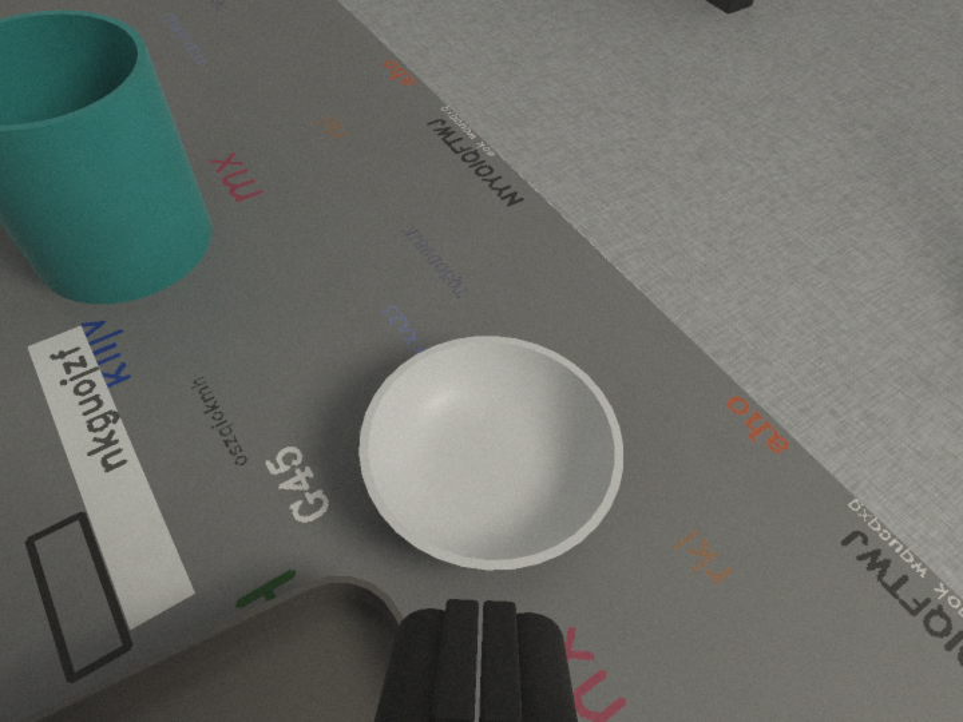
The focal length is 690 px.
Gripper tips nearest to the bowl located at 491,452 or the mug located at 95,163?
Closer one's the bowl.

What's the approach-axis offset to point 444,471 from the fingertips?
Point 444,471 is 0.116 meters ahead.

how to center the jaws on point 627,431? left or right, up or down, how much
Roughly 0.054 meters right and 0.001 meters up.

Relative to the gripper, how far over to the left or right is point 821,583?
About 0.113 meters right, I think.

The gripper must shift which way to line up with point 444,471, left or right?
Left, as far as I can tell.

